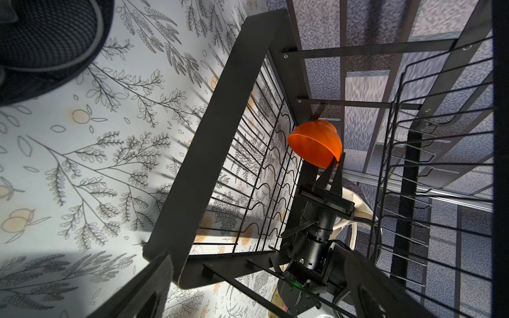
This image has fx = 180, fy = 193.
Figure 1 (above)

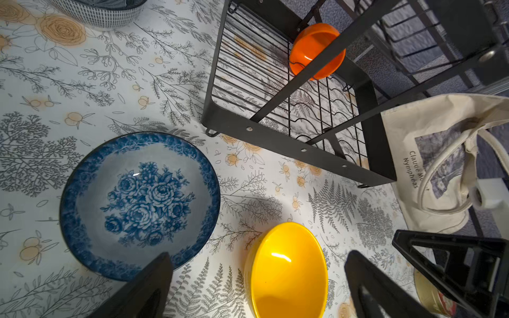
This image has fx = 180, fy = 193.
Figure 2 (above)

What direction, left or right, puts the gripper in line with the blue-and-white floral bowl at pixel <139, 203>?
Left.

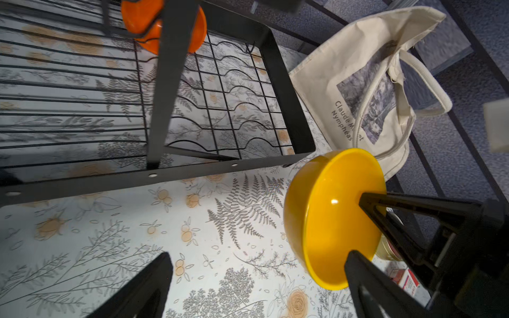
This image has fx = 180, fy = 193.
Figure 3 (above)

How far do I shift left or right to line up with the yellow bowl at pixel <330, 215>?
7.7 centimetres to the right, roughly.

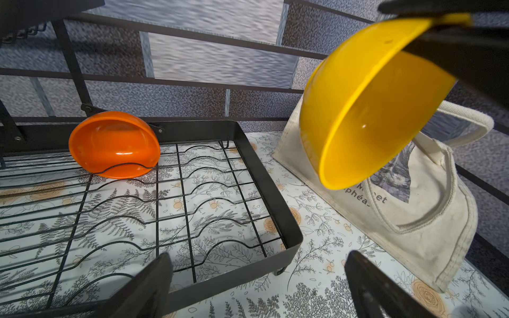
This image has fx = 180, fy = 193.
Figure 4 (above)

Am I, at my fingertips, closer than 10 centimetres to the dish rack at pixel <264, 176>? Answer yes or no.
No.

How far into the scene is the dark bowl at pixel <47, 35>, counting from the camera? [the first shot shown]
The camera is 7.7 centimetres from the dark bowl at pixel <47, 35>.

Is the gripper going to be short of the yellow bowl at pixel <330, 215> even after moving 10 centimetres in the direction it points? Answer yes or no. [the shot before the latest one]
No.

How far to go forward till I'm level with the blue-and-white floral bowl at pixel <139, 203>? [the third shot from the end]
Something like 8.5 centimetres.

